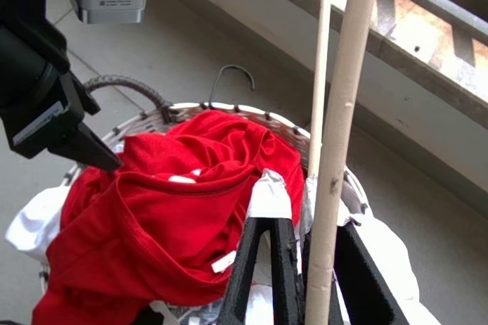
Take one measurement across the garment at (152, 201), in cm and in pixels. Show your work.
Actual size ≈ 17.0 cm
Edge pixels: (129, 136), (188, 305)
Size in the image = sqrt((188 - 129)^2 + (305 - 136)^2) = 179 px
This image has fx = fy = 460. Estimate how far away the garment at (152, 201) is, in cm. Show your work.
Depth = focal length * actual size / size in the image = 460 * 17.0 / 179 = 43.7 cm
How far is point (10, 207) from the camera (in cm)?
89.4
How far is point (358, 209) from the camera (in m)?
0.479
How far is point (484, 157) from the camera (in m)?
0.670
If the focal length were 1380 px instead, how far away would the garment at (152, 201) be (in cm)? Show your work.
Depth = focal length * actual size / size in the image = 1380 * 17.0 / 179 = 131.1 cm
